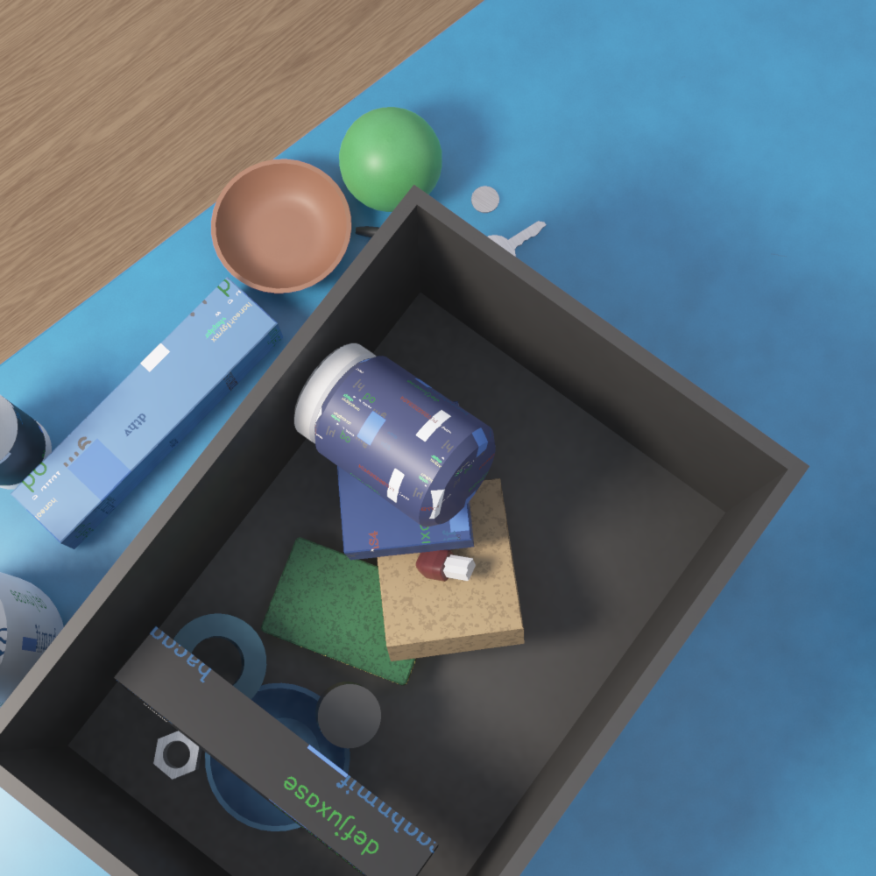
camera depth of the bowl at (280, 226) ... 38 inches
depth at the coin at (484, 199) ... 38 inches
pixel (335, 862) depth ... 35 inches
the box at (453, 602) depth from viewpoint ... 34 inches
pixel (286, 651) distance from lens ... 36 inches
